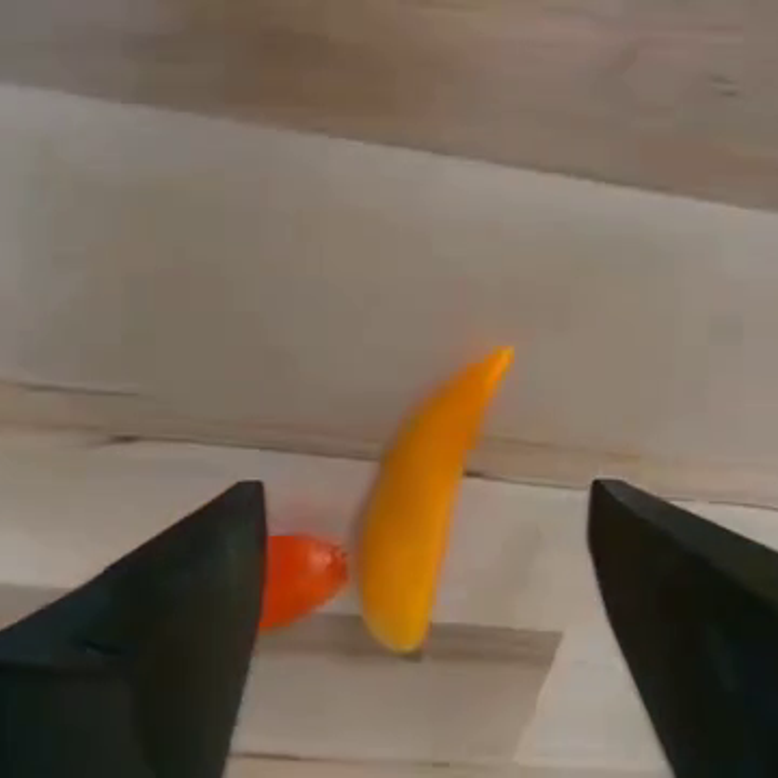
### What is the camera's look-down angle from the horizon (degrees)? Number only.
61

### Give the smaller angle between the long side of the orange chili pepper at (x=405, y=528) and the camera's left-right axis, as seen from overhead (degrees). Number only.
73

